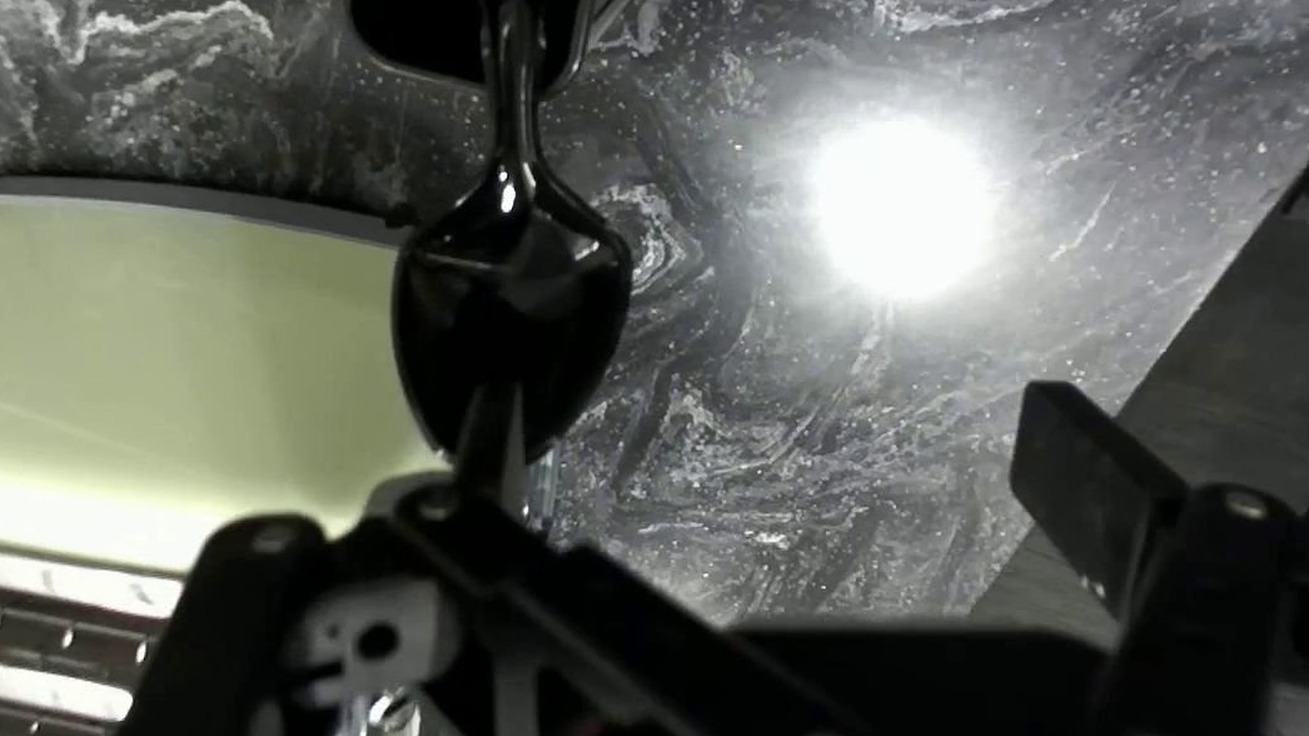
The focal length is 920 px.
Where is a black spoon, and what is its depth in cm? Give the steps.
Pixel: (511, 291)
Edge pixels: (449, 211), (630, 279)
Apparent span = √((630 − 449)² + (279 − 211)²) = 193 px
Physical span ≈ 4.7 cm
Depth = focal length × physical span ÷ apparent span = 920 × 4.7 ÷ 193 = 22.4 cm
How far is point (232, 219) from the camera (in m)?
0.363
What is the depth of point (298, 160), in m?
0.373
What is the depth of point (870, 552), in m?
0.427
